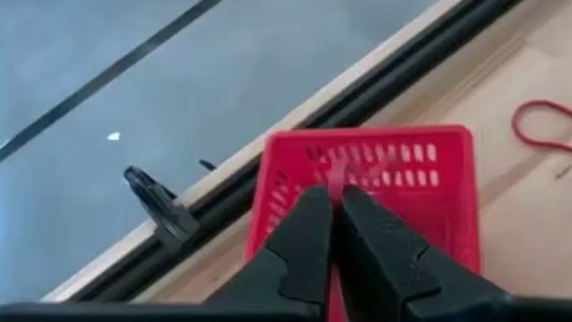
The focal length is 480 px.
Prompt: So how far away from us is the point at x=321, y=252 in this picture? Reply in plain English.
Response: The camera is 0.07 meters from the point at x=321, y=252.

Prompt: Estimate depth: the point at x=515, y=74. Reply in plain English.
Response: Maybe 0.31 meters.

Prompt: In this picture, how far from the camera is the point at x=224, y=24? Reply in plain English.
Response: Estimated at 1.73 meters.

Prompt: Given the point at x=521, y=111 and the point at x=174, y=100, return the one closer to the camera. Reply in plain English.
Response: Should be the point at x=521, y=111.

Prompt: Work out how far the point at x=9, y=252 is from the camera's viewpoint. Reply in plain English.
Response: Roughly 1.56 meters from the viewpoint.

